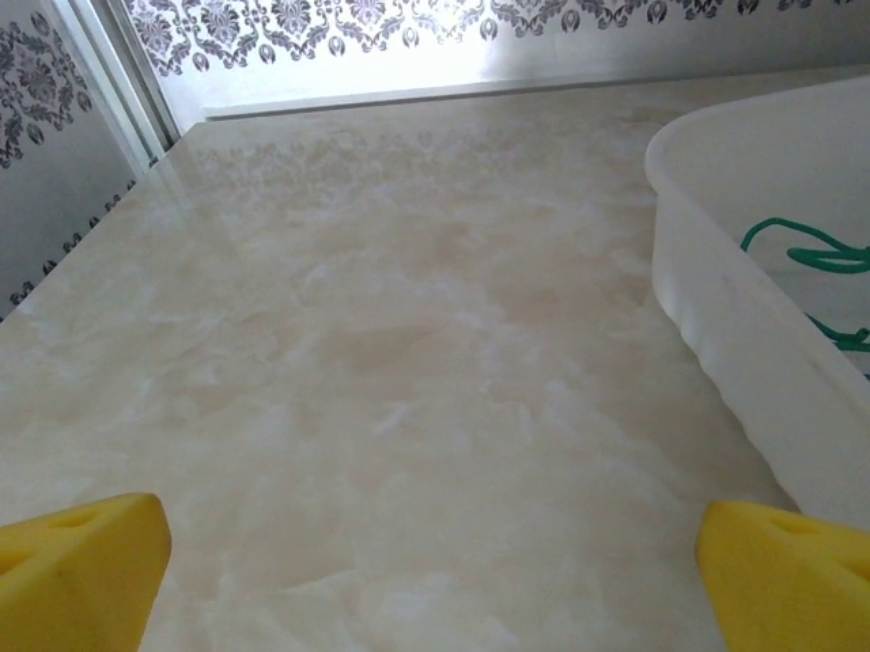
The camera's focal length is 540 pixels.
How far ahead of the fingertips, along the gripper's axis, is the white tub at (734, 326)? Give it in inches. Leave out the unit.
3.2
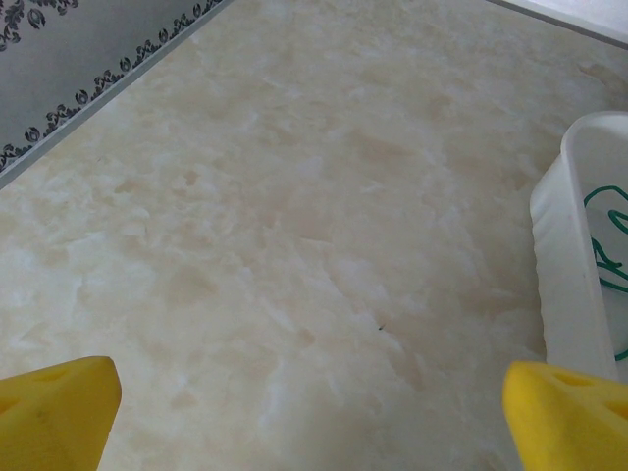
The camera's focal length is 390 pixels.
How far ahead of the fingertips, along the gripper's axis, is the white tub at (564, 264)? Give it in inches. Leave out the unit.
4.9
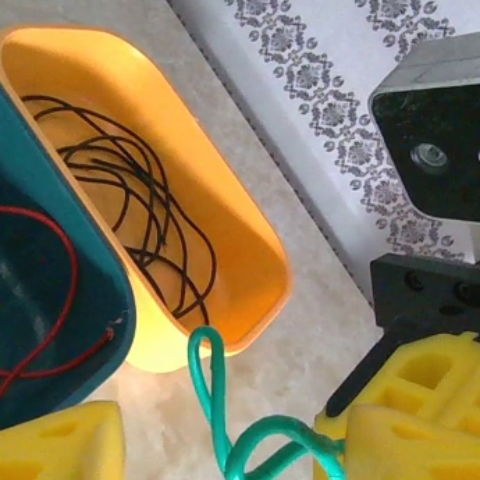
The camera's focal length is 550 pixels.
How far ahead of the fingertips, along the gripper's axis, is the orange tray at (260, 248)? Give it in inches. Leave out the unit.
12.3
